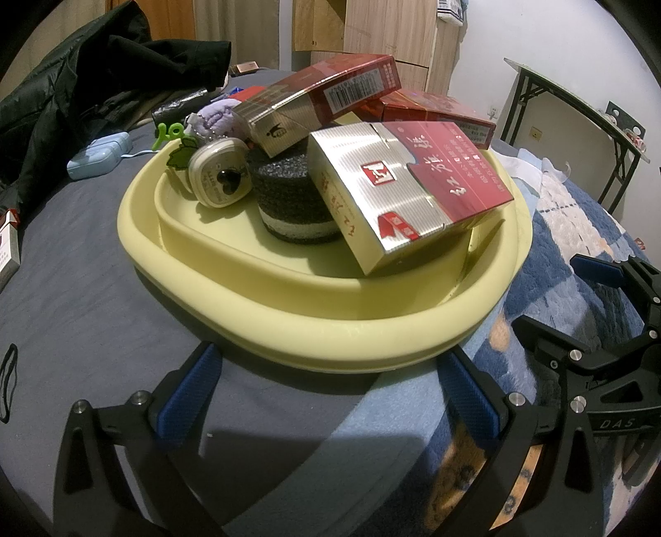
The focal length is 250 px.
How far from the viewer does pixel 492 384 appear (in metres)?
0.070

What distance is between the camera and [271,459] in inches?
3.07

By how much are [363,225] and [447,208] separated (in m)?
0.033

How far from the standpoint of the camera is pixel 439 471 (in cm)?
7.2

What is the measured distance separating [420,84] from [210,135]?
1.728 metres

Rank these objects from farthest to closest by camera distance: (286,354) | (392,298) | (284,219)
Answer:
(284,219), (392,298), (286,354)

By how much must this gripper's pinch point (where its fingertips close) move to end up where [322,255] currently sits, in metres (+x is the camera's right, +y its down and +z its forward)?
(-0.002, -0.044, 0.005)

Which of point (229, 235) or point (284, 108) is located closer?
point (284, 108)

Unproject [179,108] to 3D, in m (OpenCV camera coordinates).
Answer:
(-0.188, -0.212, 0.231)

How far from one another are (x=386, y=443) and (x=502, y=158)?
11.73 inches

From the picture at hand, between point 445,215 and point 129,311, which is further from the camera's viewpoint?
point 129,311

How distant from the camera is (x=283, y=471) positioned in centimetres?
7.5

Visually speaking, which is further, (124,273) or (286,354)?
(124,273)

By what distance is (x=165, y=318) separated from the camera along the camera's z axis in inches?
4.42

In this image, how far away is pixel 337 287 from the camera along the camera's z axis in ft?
0.286

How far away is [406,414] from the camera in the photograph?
0.292 feet

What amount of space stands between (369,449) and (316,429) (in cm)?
2.3

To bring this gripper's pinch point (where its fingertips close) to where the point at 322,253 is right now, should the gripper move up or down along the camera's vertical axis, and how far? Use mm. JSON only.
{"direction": "up", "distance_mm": 46}

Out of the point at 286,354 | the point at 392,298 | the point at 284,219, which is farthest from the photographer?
the point at 284,219

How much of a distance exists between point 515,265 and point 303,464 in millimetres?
130

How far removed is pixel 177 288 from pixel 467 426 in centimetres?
11.9

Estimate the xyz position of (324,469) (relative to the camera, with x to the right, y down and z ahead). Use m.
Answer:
(-0.001, 0.075, 0.075)

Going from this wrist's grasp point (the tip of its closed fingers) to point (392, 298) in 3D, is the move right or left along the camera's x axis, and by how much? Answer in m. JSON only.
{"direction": "right", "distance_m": 0.025}

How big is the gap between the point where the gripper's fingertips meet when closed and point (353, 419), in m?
0.049

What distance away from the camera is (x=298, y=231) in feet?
0.426

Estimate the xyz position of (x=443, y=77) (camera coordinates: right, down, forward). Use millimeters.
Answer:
(827, -1390, 1248)

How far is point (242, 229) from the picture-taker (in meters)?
0.148
